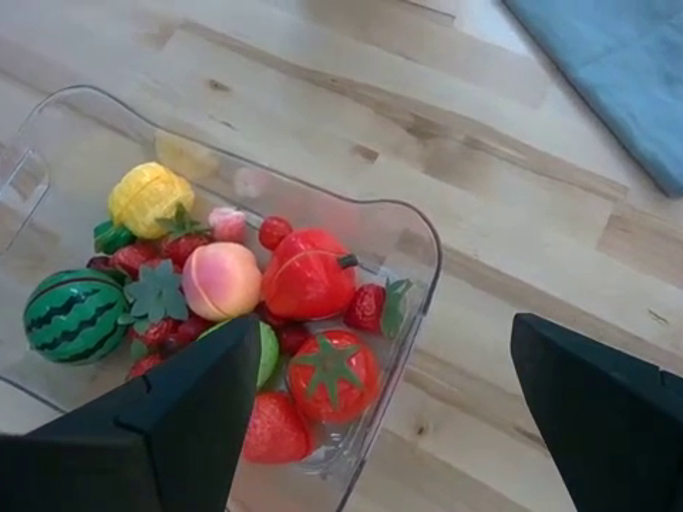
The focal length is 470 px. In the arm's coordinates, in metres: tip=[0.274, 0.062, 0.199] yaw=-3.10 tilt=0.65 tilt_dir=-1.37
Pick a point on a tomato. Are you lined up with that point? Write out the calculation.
Tomato: pixel (333, 369)
Where the gripper would land if lowered vertically: (409, 369)
Error right in the picture ≈ -0.043 m
Error up in the picture ≈ -0.001 m
Picture right, in the arm's axes = (cos(yaw), sin(yaw)) = (cos(-3.10), sin(-3.10)) = (-0.999, -0.042)
Picture up, in the arm's axes = (-sin(yaw), cos(yaw)) = (0.042, -0.999)
Move = error right × picture right + error up × picture up = -0.043 × (-0.999, -0.042) + (-0.001) × (0.042, -0.999) = (0.043, 0.003) m
Target = tip + move = (0.274, 0.062) + (0.043, 0.003) = (0.317, 0.065) m
Length of the move = √(0.043² + 0.003²) = 0.043 m
Lined up (within 0.02 m)? 0.043 ≥ 0.02, so no
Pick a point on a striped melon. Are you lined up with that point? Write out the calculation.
Striped melon: pixel (77, 306)
Where the gripper would land if lowered vertically: (409, 369)
Error right in the picture ≈ -0.201 m
Error up in the picture ≈ 0.034 m
Picture right, in the arm's axes = (cos(yaw), sin(yaw)) = (cos(-3.10), sin(-3.10)) = (-0.999, -0.042)
Picture up, in the arm's axes = (-sin(yaw), cos(yaw)) = (0.042, -0.999)
Move = error right × picture right + error up × picture up = -0.201 × (-0.999, -0.042) + 0.034 × (0.042, -0.999) = (0.202, -0.026) m
Target = tip + move = (0.274, 0.062) + (0.202, -0.026) = (0.476, 0.036) m
Length of the move = √(0.202² + (-0.026)²) = 0.204 m
Lined up (within 0.02 m)? 0.204 ≥ 0.02, so no
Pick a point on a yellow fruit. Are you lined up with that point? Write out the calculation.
Yellow fruit: pixel (152, 189)
Where the gripper would land if lowered vertically: (409, 369)
Error right in the picture ≈ -0.172 m
Error up in the picture ≈ 0.119 m
Picture right, in the arm's axes = (cos(yaw), sin(yaw)) = (cos(-3.10), sin(-3.10)) = (-0.999, -0.042)
Picture up, in the arm's axes = (-sin(yaw), cos(yaw)) = (0.042, -0.999)
Move = error right × picture right + error up × picture up = -0.172 × (-0.999, -0.042) + 0.119 × (0.042, -0.999) = (0.177, -0.112) m
Target = tip + move = (0.274, 0.062) + (0.177, -0.112) = (0.451, -0.050) m
Length of the move = √(0.177² + (-0.112)²) = 0.209 m
Lined up (within 0.02 m)? 0.209 ≥ 0.02, so no
